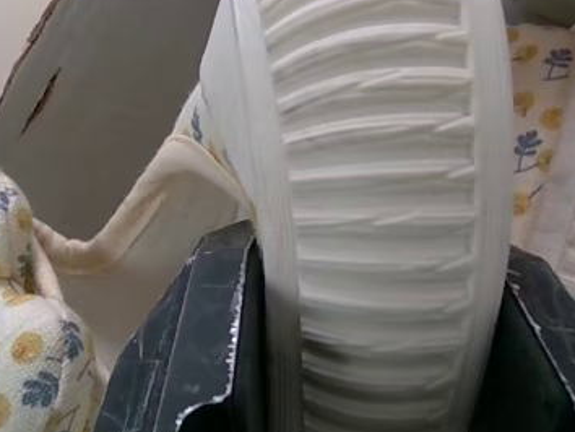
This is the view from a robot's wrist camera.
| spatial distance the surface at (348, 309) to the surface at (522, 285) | 1.9 cm |
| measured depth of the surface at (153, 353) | 6.4 cm |
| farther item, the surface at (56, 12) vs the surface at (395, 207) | the surface at (56, 12) |
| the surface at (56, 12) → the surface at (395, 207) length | 10.8 cm |
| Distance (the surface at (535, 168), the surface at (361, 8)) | 6.7 cm |
